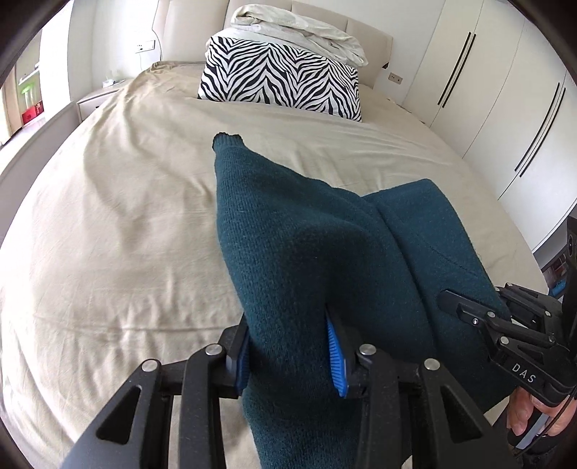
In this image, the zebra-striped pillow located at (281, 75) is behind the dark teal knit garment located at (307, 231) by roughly 452 mm.
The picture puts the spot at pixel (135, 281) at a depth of 194 mm.
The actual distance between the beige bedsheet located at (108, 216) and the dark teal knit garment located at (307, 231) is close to 283 mm.
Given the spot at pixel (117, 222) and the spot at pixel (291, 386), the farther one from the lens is the spot at pixel (117, 222).
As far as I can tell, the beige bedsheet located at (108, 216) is 227 mm from the camera.
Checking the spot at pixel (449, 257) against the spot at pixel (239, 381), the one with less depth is the spot at pixel (239, 381).
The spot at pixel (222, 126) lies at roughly 438 mm from the camera.
